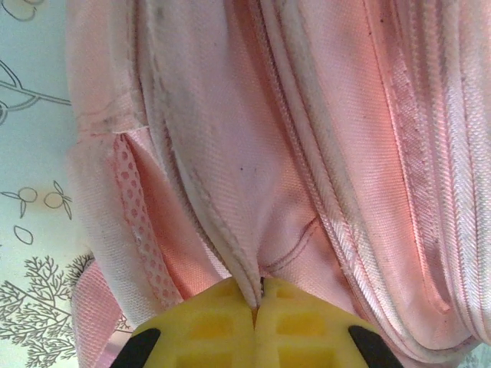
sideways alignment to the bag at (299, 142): Right 19 millimetres
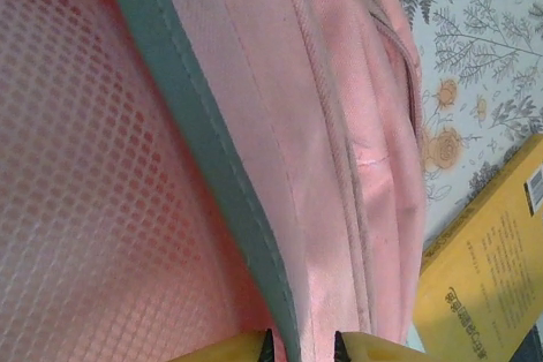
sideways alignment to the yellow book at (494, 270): Right 152 millimetres
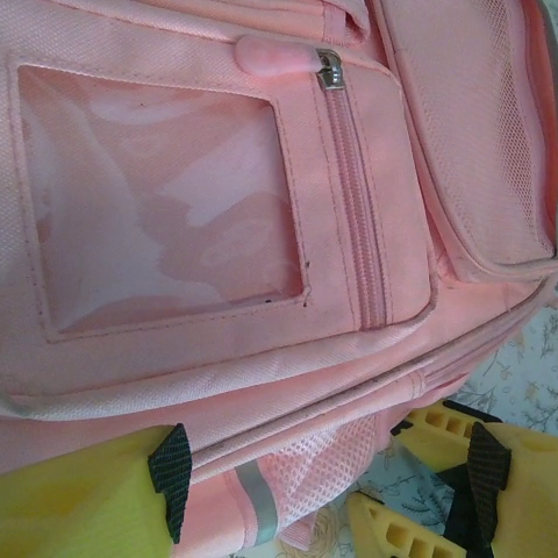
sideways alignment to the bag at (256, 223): Left 23 millimetres
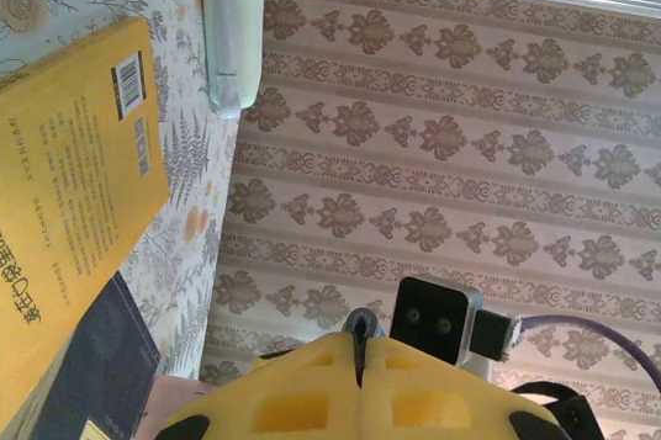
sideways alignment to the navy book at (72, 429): Left 183 millimetres
